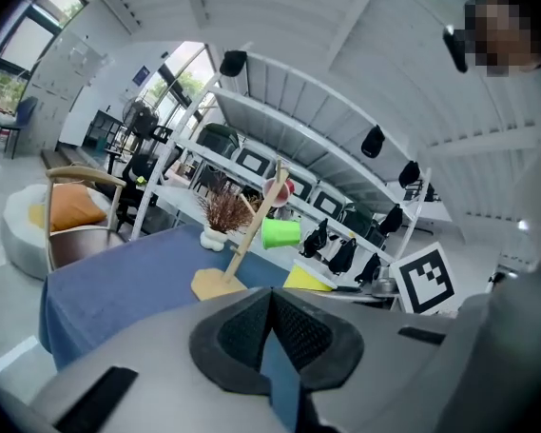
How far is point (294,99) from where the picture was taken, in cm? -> 107.4 centimeters.
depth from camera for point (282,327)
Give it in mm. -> 91 millimeters.
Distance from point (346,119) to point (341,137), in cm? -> 27.0 centimeters.
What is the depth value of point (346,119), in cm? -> 97.8 centimeters.
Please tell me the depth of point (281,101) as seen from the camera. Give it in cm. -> 117.4 centimeters.
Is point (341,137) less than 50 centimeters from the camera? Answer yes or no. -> No.
